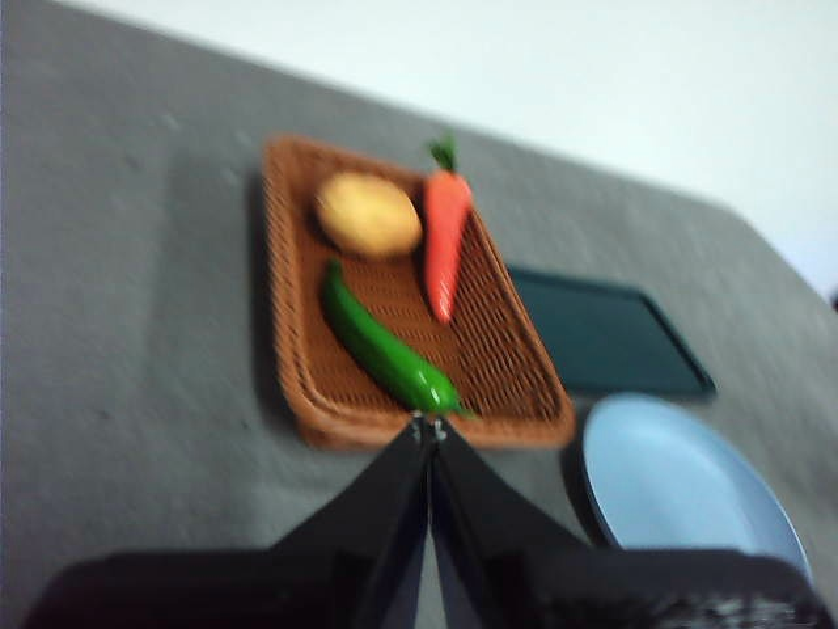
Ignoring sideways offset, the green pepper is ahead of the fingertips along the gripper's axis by 23.5cm.
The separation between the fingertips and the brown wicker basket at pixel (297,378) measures 18.5cm.
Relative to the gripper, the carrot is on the right.
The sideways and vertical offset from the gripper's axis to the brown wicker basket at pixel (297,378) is 6.7cm to the left and 6.5cm down.
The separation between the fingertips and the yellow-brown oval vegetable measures 33.6cm.
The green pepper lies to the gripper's left.
